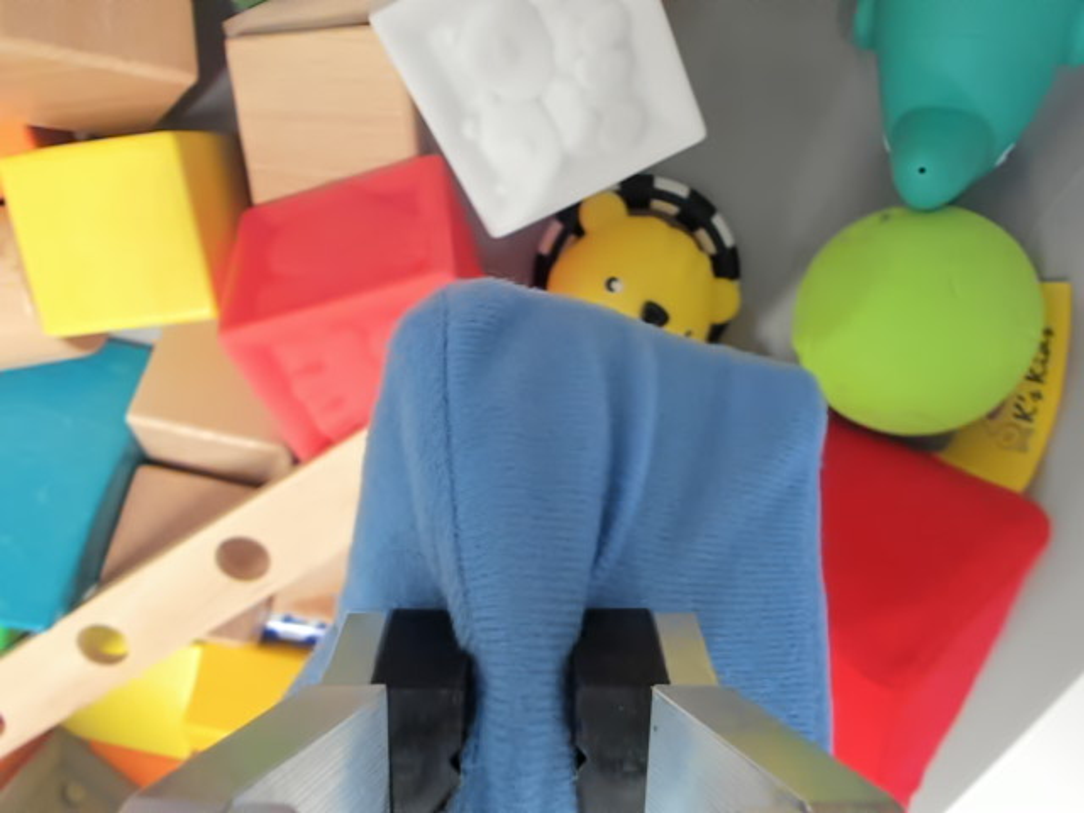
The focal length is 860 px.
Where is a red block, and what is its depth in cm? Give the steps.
Pixel: (332, 261)
Edge pixels: (228, 350), (478, 265)
Size in the image = √((478 - 228)² + (350 - 265)²) = 264 px
Physical size ≈ 6.4 cm
Depth = focal length × physical size / size in the image = 860 × 6.4 / 264 = 20.8 cm
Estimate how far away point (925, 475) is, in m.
0.224
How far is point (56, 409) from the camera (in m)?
0.247
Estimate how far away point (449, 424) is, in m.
0.110
